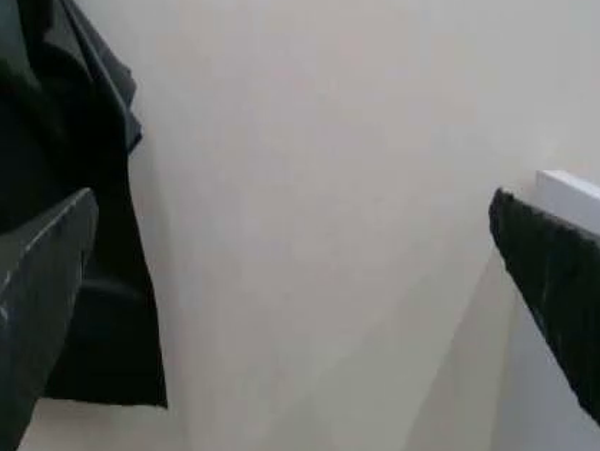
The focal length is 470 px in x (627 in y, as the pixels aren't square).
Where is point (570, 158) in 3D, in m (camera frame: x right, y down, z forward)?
(0.305, -0.059, 0.565)

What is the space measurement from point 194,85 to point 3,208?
216 mm

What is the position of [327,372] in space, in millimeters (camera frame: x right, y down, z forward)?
(31, 134, 584)

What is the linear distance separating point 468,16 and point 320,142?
0.614 ft

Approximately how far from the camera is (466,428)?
626 mm

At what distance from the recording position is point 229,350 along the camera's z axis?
0.562 metres

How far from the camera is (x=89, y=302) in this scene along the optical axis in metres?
0.459

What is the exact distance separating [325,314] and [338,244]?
67 mm

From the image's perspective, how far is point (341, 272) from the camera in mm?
559

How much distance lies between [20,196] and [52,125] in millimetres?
115

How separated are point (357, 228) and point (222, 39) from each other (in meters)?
0.220

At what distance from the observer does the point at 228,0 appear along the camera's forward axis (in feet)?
1.563

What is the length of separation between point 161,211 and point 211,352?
0.144 metres

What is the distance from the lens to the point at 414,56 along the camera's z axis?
516mm

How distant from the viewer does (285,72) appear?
0.500 m

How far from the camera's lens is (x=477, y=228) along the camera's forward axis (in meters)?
0.569

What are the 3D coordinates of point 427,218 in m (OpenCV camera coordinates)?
(0.144, -0.007, 0.558)

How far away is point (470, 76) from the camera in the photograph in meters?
0.529

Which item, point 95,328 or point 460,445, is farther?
point 460,445

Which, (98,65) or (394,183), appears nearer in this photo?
(98,65)

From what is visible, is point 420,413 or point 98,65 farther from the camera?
point 420,413
